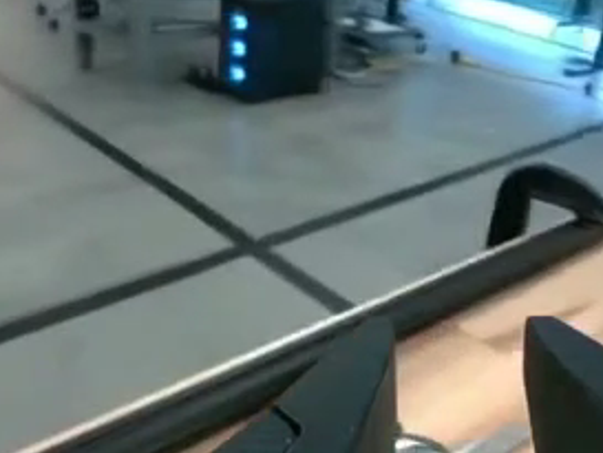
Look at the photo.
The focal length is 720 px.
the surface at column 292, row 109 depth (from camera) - 3.34 metres.
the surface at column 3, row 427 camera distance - 1.50 metres.
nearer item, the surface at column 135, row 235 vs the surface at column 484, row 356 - The surface at column 484, row 356.
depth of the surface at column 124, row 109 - 3.21 metres.
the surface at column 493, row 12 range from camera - 4.91 metres.
